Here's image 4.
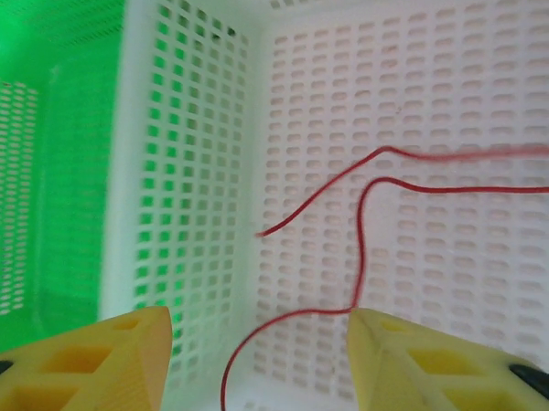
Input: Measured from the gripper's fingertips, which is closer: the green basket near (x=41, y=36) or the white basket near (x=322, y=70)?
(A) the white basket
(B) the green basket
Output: A
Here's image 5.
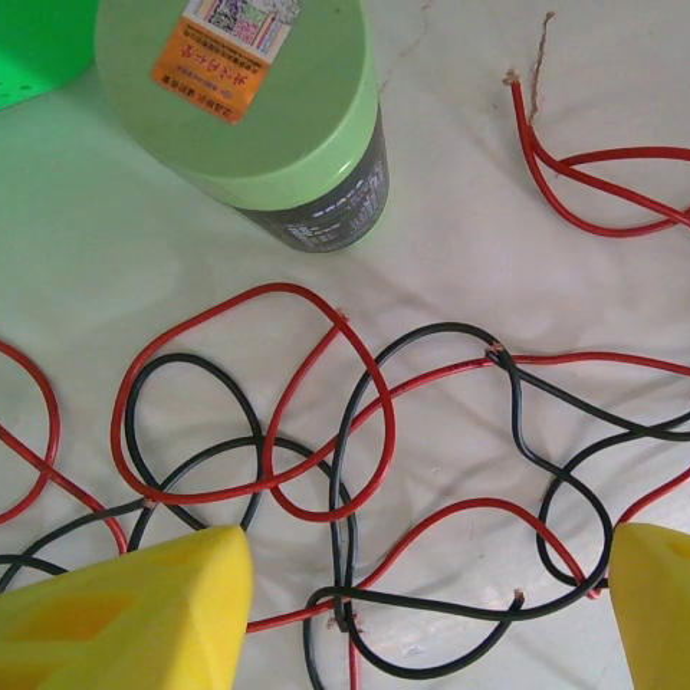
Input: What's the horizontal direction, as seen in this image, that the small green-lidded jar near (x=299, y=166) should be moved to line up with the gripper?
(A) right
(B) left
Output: A
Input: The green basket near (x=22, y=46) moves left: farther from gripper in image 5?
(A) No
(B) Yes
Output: B
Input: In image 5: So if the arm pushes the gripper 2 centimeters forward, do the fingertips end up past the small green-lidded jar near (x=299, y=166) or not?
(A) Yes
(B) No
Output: B
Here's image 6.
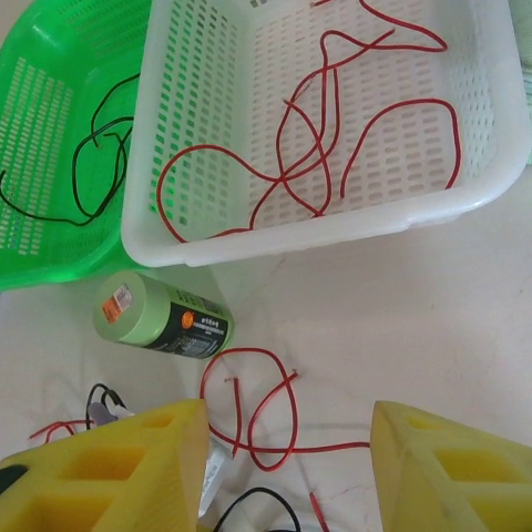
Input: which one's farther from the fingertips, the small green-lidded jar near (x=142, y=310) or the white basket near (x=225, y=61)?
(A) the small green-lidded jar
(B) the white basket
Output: B
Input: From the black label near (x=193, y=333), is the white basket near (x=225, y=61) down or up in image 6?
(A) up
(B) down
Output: A
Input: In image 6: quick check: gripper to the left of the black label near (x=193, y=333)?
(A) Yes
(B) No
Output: B
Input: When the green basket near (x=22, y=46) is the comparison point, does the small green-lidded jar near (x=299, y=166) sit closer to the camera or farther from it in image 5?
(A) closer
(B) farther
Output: A
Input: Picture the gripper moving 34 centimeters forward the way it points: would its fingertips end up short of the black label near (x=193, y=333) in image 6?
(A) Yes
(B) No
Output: B
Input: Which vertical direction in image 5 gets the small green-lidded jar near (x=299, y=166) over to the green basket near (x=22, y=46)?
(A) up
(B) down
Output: A
